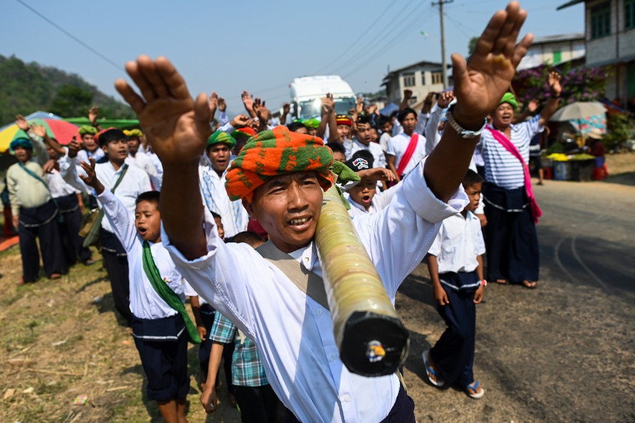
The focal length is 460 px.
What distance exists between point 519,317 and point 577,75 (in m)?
18.3

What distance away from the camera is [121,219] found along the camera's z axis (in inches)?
133

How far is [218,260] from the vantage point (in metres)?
1.44

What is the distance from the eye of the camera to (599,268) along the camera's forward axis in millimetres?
5852

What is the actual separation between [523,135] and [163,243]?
524cm

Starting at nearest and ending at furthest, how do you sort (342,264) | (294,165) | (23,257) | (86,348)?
(342,264), (294,165), (86,348), (23,257)

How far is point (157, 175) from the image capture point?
6465 mm

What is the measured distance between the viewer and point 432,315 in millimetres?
5008

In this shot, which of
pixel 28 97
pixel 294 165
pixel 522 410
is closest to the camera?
pixel 294 165

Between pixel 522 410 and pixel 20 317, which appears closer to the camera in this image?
pixel 522 410

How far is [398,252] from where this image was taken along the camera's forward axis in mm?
1624

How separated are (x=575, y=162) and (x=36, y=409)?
14064 millimetres

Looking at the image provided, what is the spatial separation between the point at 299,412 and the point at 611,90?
80.2 feet

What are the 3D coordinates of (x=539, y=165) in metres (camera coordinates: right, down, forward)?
(6.82, -1.42, 14.20)

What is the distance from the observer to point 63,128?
13.0m

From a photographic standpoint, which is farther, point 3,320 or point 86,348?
point 3,320

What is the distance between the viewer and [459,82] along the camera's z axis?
1.21 m

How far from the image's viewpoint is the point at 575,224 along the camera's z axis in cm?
822

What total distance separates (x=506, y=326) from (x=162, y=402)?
323 centimetres

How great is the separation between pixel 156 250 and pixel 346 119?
425cm

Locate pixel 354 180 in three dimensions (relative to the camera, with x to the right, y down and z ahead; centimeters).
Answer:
(18, -15, 228)

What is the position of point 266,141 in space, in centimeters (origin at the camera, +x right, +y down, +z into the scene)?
(-17, -23, 154)
